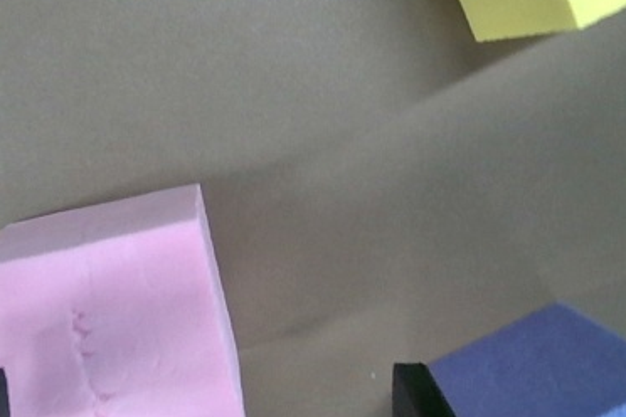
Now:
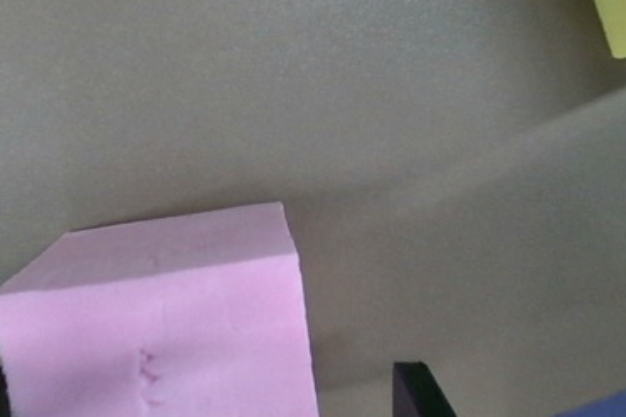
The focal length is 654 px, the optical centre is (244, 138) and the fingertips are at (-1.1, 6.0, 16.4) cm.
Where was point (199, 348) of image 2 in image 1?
[122, 304]
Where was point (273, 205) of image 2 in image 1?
[191, 186]
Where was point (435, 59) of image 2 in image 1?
[324, 51]
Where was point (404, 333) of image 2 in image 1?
[315, 291]
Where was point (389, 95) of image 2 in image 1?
[287, 84]
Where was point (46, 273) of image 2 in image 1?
out of view
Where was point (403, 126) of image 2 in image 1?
[301, 111]
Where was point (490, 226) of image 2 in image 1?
[382, 192]
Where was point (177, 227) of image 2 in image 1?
[106, 210]
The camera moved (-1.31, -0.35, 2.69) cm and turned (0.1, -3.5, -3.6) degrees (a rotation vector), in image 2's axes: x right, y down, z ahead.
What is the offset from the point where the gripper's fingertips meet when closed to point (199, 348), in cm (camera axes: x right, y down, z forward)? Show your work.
In image 1: (122, 304)
Lens distortion: small
With the camera's turn undone = (122, 304) rotated by (-0.1, 3.5, 3.6) degrees = (153, 297)
Disparity in y = 297 − 348 = -51 px
Pixels from centre = 297 − 138 = 159 px
Depth = (focal length × move down − pixels from centre × move ahead) ÷ disparity = (654 × (-0.35) − 159 × 2.69) ÷ (-51) = (-228.9 − 427.71) ÷ (-51) = -656.61 ÷ (-51) = 12.9 cm
Right of the camera = (x − centre x) × depth ÷ focal length = (199 − 244) × 12.9 ÷ 654 = -0.9 cm
Down from the camera = (y − centre y) × depth ÷ focal length = (348 − 138) × 12.9 ÷ 654 = 4.1 cm
Offset = (right, down, depth) − fingertips = (-0.9, 4.1, 12.9) − (-1.1, 6.0, 16.4) = (0.2, -1.9, -3.5) cm
Between the fingers? no
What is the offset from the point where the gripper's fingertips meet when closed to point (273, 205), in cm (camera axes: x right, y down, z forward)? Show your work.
In image 1: (191, 186)
Lens distortion: small
With the camera's turn undone = (191, 186) rotated by (-0.1, 3.5, 3.6) degrees = (228, 185)
Disparity in x = 228 − 273 = -45 px
Pixels from centre = 228 − 244 = -16 px
Depth = (focal length × move right − pixels from centre × move ahead) ÷ disparity = (654 × (-1.31) − (-16) × 2.69) ÷ (-45) = (-856.74 − (-43.04)) ÷ (-45) = -813.7 ÷ (-45) = 18.1 cm
Right of the camera = (x − centre x) × depth ÷ focal length = (273 − 244) × 18.1 ÷ 654 = 0.8 cm
Down from the camera = (y − centre y) × depth ÷ focal length = (205 − 138) × 18.1 ÷ 654 = 1.9 cm
Offset = (right, down, depth) − fingertips = (0.8, 1.9, 18.1) − (-1.1, 6.0, 16.4) = (1.9, -4.1, 1.7) cm
Between the fingers? no
